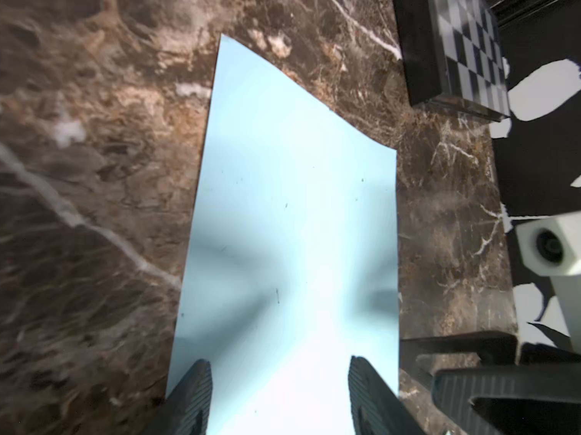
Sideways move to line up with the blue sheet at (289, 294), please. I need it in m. Right: 0.006 meters
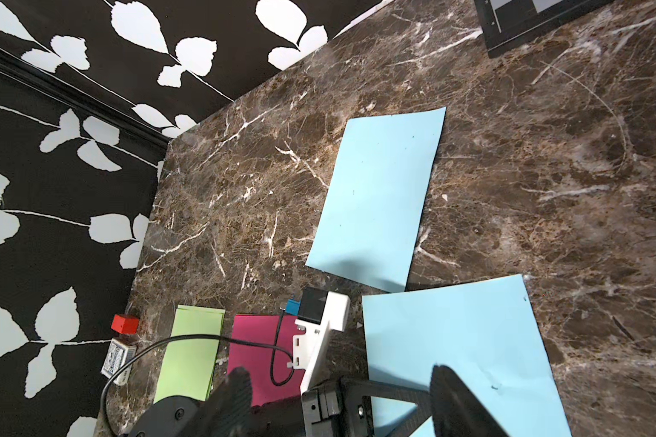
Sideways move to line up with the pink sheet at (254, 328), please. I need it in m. Left: 0.120 meters
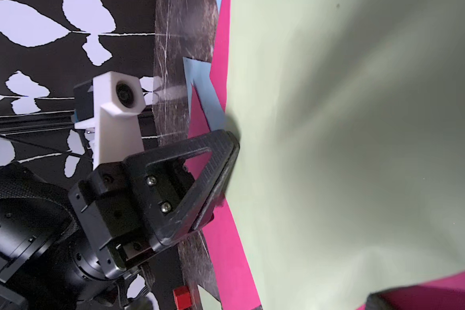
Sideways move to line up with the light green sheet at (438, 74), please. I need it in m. Right: 0.043 meters
